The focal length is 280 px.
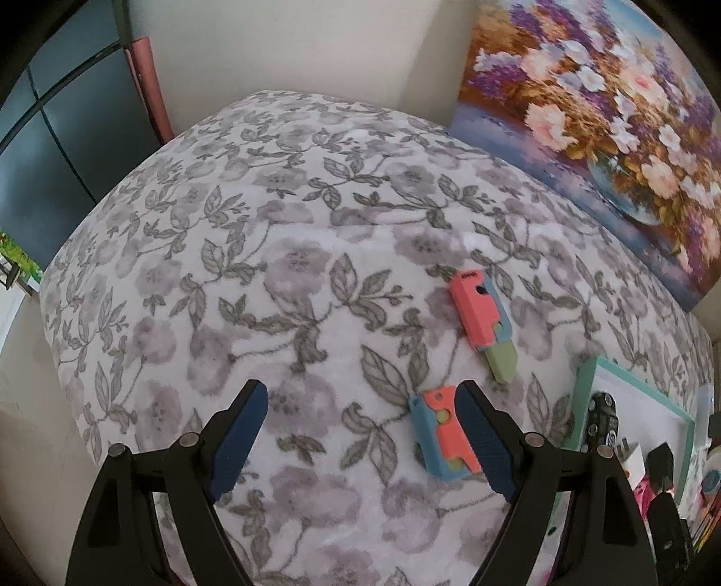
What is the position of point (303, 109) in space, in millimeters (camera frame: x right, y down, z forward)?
(-109, -391, 429)

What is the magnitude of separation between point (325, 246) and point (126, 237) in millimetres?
308

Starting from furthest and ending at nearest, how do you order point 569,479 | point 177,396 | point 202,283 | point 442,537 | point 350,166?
point 350,166 → point 202,283 → point 177,396 → point 442,537 → point 569,479

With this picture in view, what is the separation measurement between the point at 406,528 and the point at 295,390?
14.0cm

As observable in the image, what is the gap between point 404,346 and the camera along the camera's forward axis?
0.223m

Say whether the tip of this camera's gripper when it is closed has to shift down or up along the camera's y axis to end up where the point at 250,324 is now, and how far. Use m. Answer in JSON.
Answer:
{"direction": "up", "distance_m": 0.022}

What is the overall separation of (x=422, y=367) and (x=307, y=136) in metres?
0.381

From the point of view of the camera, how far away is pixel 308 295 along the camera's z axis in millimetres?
243

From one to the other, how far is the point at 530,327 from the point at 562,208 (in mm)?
236

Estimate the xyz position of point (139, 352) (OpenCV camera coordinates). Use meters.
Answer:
(-0.222, 0.043, 0.213)

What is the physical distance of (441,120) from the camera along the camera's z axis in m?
0.427

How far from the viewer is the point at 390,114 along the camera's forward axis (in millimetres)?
412

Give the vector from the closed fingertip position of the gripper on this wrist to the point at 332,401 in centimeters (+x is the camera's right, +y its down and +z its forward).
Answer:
(-2.0, 3.5, 7.2)

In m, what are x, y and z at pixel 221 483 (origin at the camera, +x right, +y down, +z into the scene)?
(-0.041, 0.051, 0.062)

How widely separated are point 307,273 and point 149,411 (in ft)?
0.668

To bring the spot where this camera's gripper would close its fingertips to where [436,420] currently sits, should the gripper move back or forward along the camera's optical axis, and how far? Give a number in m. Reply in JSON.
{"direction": "forward", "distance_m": 0.049}

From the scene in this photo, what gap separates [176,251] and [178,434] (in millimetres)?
203

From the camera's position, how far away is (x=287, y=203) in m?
0.296

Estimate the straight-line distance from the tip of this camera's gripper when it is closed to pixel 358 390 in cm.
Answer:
8.1

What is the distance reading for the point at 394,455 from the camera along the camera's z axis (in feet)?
0.605

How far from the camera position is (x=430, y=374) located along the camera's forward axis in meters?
0.213

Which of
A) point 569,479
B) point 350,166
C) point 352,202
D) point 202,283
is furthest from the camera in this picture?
point 350,166

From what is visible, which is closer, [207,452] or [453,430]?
[207,452]

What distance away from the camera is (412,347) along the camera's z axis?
22.3 centimetres

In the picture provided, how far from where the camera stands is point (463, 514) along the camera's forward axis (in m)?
0.160

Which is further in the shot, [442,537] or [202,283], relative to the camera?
[202,283]

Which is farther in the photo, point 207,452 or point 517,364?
point 517,364
